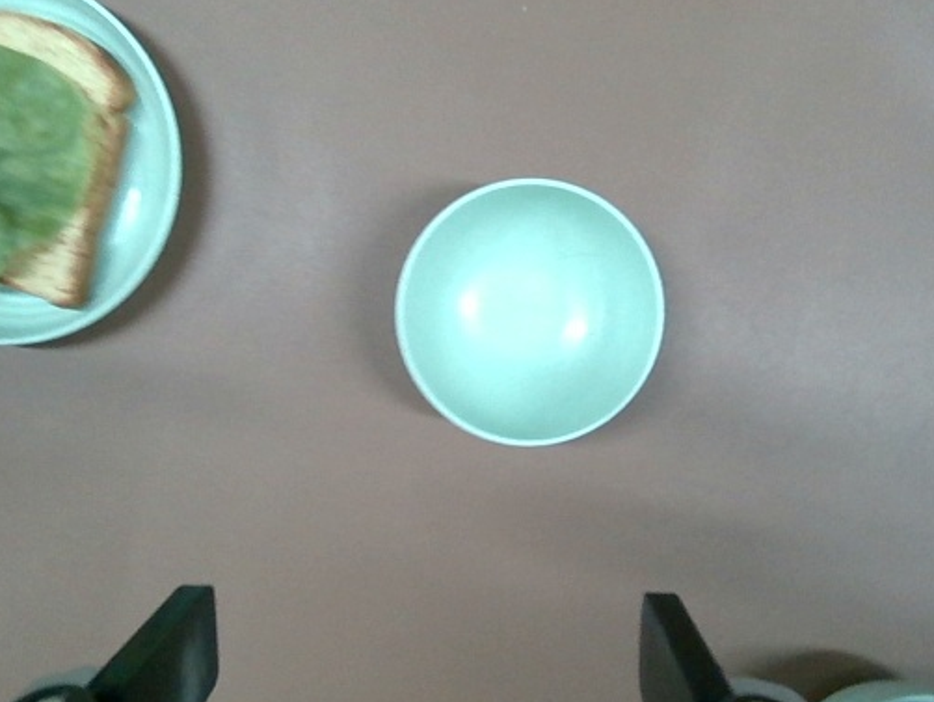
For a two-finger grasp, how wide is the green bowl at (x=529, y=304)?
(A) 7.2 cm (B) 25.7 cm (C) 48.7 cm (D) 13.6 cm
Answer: D
